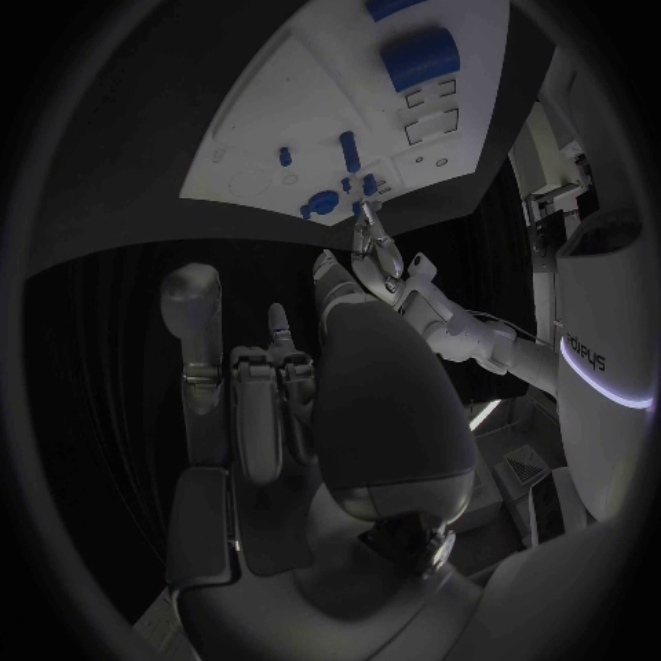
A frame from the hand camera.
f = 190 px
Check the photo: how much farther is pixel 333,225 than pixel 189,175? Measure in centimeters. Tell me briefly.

33.3 centimetres, approximately.

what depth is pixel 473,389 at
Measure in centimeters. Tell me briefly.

Approximately 113.7 centimetres.

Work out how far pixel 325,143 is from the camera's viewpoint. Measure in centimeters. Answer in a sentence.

Pixel 325,143 sits about 18.0 centimetres away.

